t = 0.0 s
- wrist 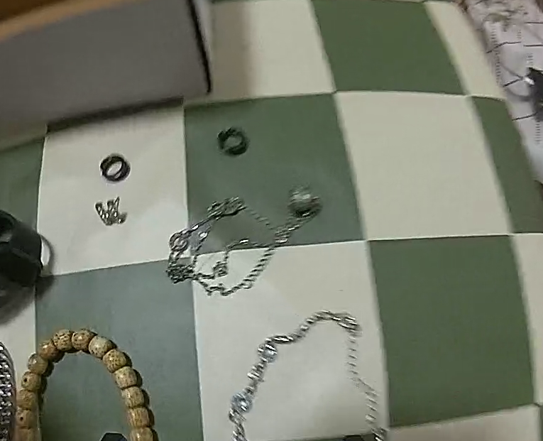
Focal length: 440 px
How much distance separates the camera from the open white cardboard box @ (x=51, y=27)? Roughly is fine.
15 centimetres

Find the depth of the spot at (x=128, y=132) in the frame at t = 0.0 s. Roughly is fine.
21 centimetres

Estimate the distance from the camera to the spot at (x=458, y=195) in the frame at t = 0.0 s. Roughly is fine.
19 centimetres

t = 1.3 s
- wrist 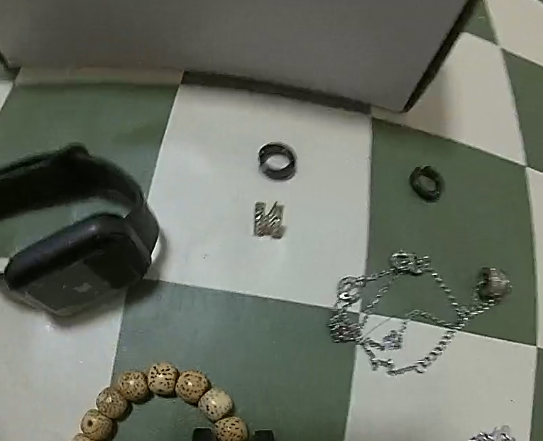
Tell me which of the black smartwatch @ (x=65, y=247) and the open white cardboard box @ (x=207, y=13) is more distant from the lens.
The open white cardboard box

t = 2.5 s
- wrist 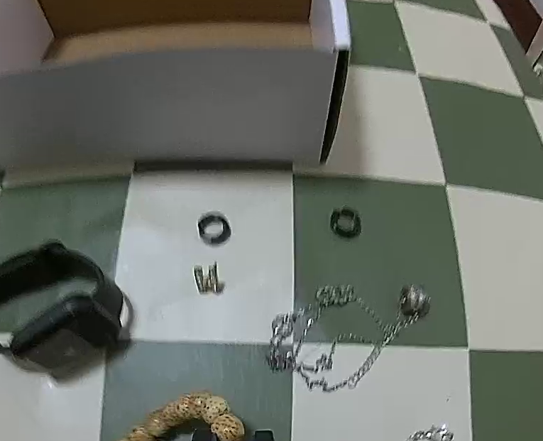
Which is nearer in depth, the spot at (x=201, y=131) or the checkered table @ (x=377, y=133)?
The spot at (x=201, y=131)

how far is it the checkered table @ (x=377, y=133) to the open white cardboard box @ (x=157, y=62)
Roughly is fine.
11 centimetres

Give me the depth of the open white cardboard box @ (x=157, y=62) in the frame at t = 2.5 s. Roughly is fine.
15 centimetres

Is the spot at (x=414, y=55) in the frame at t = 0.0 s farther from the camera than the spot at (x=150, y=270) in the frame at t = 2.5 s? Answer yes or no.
Yes

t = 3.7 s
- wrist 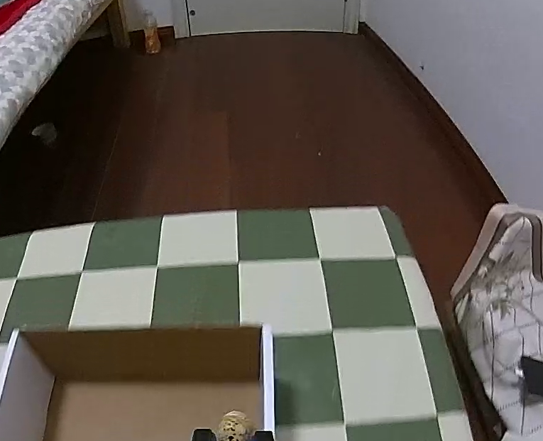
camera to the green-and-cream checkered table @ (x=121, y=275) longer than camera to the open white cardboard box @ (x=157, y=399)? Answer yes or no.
Yes

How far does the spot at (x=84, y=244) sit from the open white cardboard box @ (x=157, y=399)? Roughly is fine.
19 centimetres

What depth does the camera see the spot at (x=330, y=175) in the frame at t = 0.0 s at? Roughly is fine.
20 centimetres

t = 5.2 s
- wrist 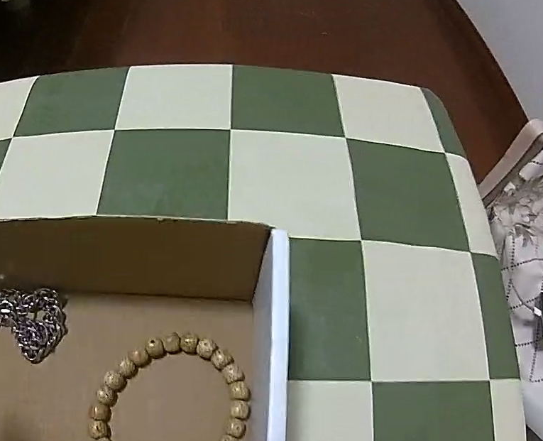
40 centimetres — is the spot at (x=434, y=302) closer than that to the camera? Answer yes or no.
Yes

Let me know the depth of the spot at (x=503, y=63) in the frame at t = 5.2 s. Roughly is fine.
103 centimetres

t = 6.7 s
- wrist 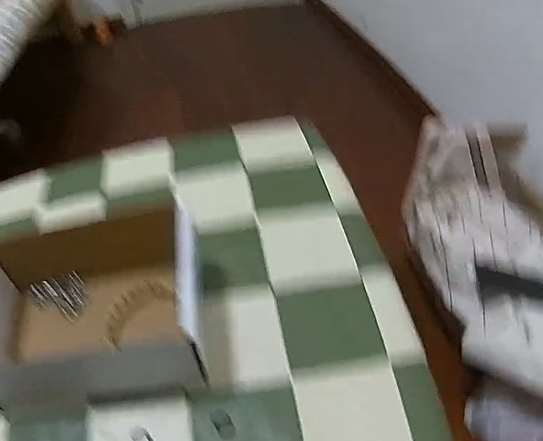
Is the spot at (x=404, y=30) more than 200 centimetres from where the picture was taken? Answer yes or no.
No

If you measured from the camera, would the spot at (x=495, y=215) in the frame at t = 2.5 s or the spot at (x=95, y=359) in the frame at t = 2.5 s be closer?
The spot at (x=95, y=359) in the frame at t = 2.5 s

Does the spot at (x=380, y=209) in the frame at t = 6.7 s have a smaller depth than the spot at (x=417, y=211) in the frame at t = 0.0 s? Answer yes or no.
No

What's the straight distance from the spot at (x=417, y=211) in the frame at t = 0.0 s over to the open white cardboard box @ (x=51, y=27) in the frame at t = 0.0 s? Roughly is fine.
17 centimetres

